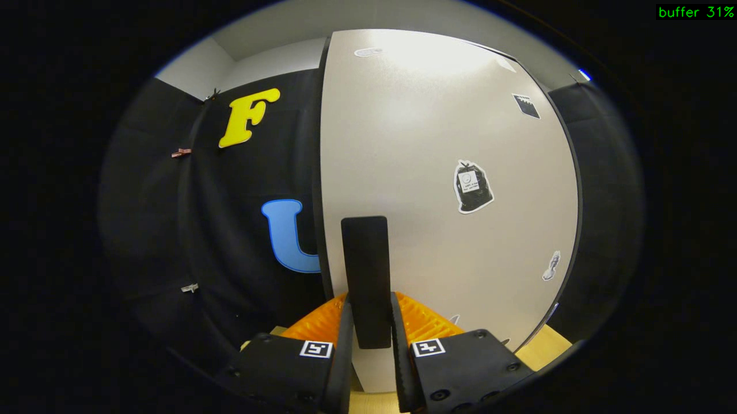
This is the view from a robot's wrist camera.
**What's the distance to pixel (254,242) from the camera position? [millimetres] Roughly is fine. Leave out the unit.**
562

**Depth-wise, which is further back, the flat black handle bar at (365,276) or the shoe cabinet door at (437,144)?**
shoe cabinet door

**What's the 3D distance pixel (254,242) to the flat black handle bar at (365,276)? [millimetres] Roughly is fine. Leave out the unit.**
600

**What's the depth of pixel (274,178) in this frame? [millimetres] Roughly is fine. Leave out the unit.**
571

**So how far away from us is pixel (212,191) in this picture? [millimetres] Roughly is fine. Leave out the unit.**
525

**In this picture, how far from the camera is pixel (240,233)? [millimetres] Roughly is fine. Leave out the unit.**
553

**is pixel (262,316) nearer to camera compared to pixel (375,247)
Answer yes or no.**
No.

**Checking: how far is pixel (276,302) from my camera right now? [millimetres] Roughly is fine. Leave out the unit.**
572

